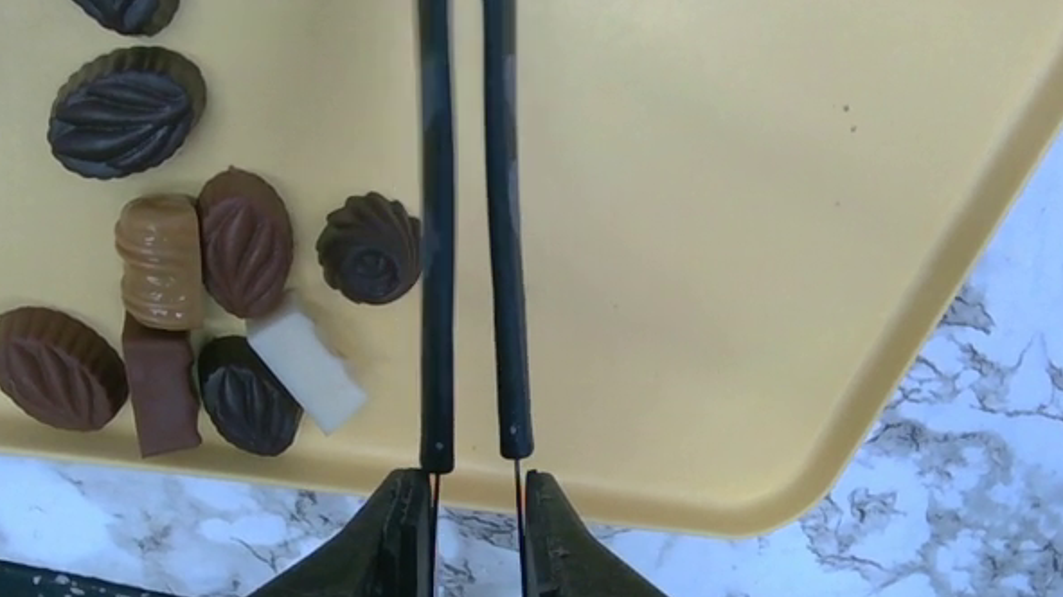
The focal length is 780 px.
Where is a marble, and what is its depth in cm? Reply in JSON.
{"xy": [1049, 493], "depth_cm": 35.1}
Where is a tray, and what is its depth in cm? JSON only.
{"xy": [795, 110], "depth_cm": 22.0}
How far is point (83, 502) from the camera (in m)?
0.236
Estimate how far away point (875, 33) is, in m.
0.214
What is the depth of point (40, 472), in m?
0.227
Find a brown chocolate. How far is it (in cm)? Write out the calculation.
Position in the image: (245, 218)
Edges: (240, 169), (254, 317)
Span in the image = √((254 - 240)² + (317 - 169)²) = 149 px
True span ≈ 3.7 cm
Distance from the camera = focal length × true span / span in the image = 780 × 3.7 / 149 = 19.4 cm
